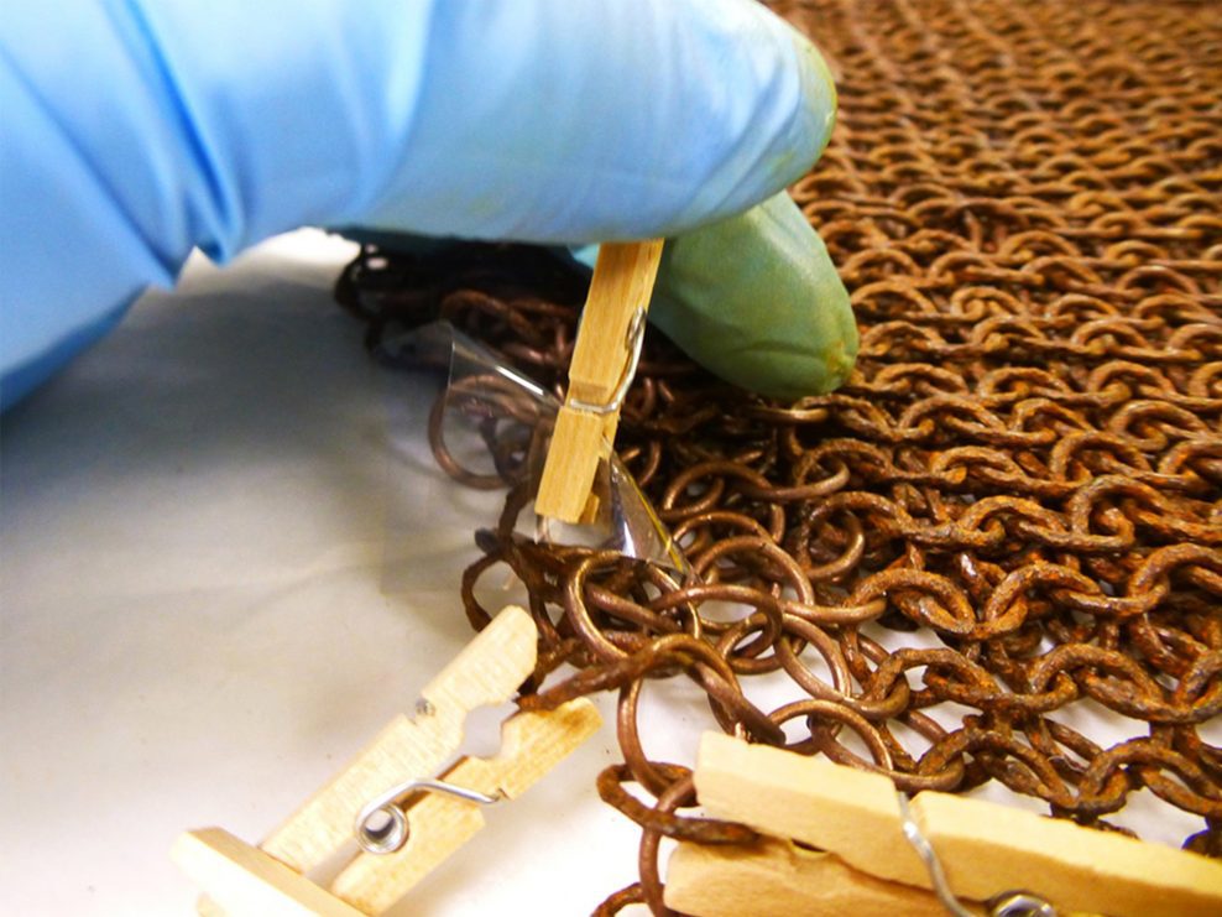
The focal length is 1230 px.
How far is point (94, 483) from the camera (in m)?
0.12
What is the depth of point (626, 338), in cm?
10.2
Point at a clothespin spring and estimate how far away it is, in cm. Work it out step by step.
Location: (943, 886)
Opposite edges: (896, 795), (1055, 916)
Size in pixels = sqrt((1055 - 896)^2 + (916 - 795)^2) = 200 px
Actual size: about 1.3 cm
Distance from the camera = focal length * actual size / size in pixels = 1230 * 1.3 / 200 = 8.0 cm
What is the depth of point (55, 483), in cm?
12.5
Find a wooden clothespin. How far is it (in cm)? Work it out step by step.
Location: (398, 792)
Opposite edges: (202, 911), (584, 699)
Size in pixels = sqrt((584 - 202)^2 + (911 - 699)^2) = 437 px
Actual size: about 3.1 cm
Distance from the camera = focal length * actual size / size in pixels = 1230 * 3.1 / 437 = 8.7 cm
